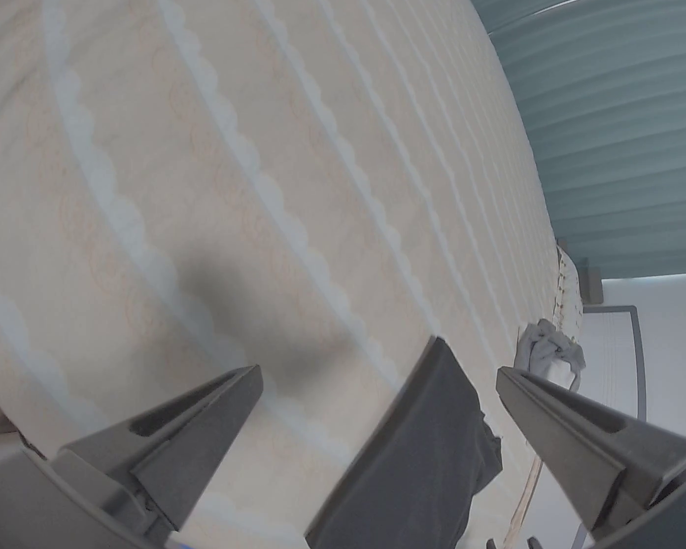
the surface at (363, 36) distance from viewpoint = 20.5 centimetres
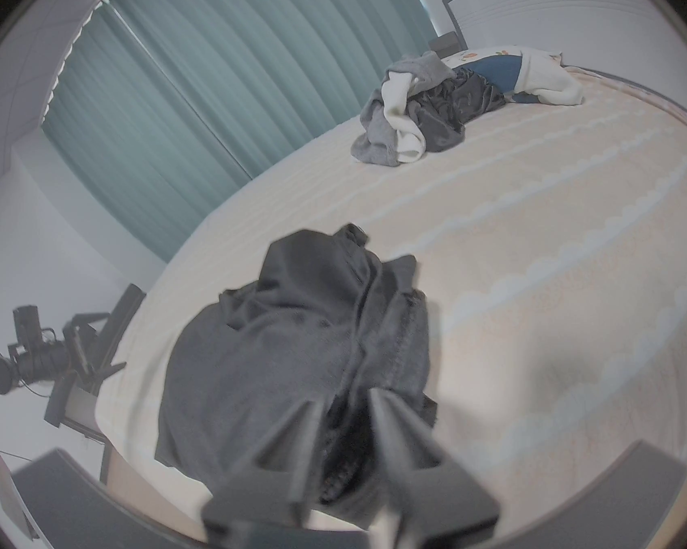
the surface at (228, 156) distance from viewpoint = 138.7 centimetres
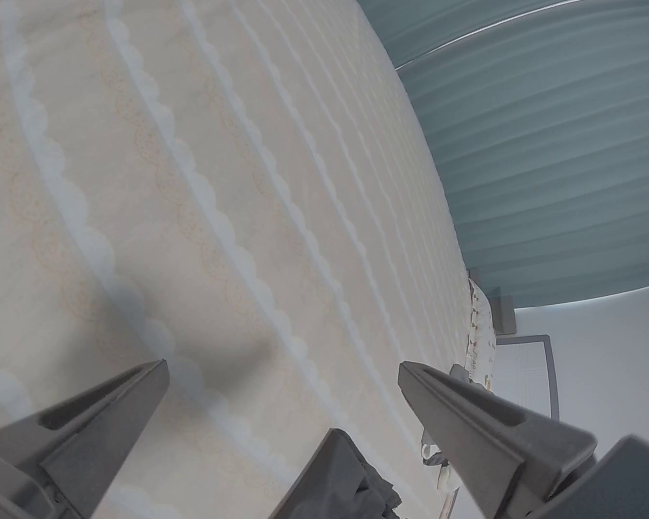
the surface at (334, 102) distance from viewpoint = 32.9 centimetres
